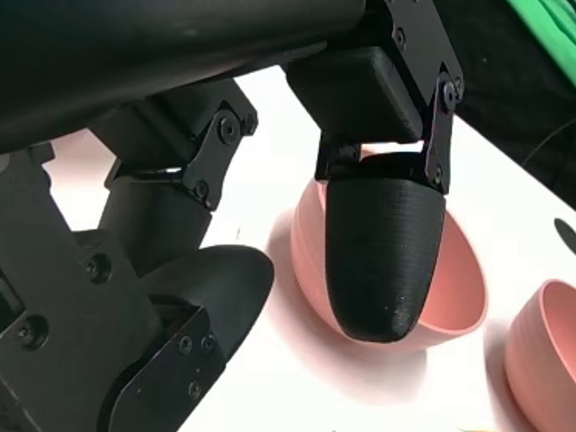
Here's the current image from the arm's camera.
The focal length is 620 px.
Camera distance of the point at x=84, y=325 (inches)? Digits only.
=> 3.4
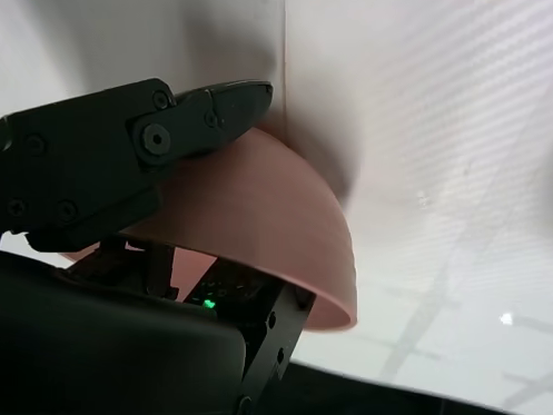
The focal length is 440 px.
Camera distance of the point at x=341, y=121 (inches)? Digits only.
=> 6.2
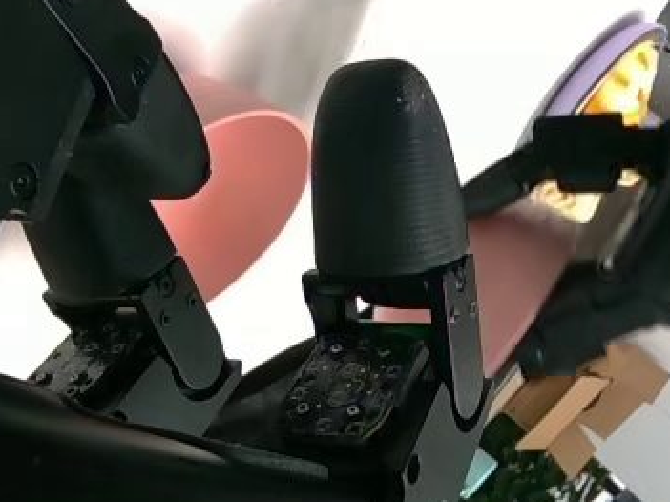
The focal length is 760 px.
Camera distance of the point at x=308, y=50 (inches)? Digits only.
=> 15.5
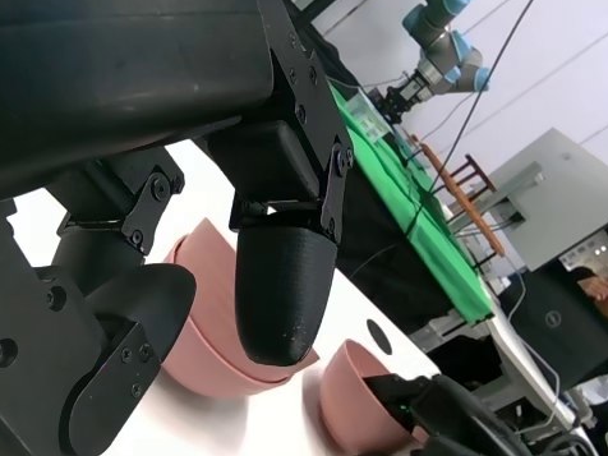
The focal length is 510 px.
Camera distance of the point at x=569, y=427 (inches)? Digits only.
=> 57.0
